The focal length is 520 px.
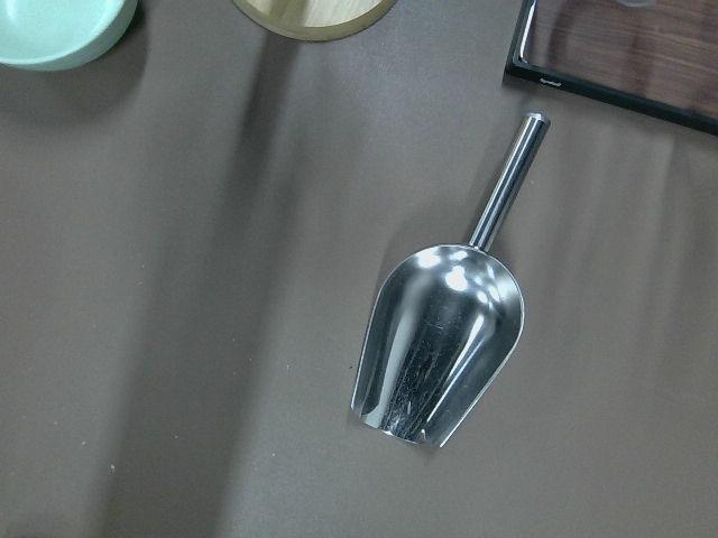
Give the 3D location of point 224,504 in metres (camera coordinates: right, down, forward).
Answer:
(-0.097, 0.170, 0.370)

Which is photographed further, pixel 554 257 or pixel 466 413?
pixel 554 257

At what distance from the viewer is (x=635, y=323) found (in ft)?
1.267

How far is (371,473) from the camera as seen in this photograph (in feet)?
1.232

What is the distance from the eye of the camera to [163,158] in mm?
372

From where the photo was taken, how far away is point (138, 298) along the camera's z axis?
0.369m

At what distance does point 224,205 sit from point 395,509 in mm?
252

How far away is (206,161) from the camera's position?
373 millimetres

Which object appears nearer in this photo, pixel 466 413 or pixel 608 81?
pixel 466 413

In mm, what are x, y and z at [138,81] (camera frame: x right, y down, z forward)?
(-159, -134, 371)

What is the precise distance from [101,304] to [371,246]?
0.646 ft

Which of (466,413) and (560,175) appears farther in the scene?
(560,175)

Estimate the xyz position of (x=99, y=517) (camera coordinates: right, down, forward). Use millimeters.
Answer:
(-184, 177, 365)

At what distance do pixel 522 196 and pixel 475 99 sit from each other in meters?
0.080

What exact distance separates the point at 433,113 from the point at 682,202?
0.199 m

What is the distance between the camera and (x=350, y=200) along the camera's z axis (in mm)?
378

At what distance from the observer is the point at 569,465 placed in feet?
1.254

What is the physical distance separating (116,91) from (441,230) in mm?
254

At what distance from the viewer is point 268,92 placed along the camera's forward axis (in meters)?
0.376

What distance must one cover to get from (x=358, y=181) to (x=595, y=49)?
0.654 feet

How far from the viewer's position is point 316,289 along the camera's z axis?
37.6 centimetres
